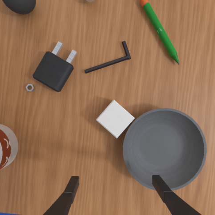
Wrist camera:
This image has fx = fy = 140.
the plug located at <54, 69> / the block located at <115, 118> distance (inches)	4
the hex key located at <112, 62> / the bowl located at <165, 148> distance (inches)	5
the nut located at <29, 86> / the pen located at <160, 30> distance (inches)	8
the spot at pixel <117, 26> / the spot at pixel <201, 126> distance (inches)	7
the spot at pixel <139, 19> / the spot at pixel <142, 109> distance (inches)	5
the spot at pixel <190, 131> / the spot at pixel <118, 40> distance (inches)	6
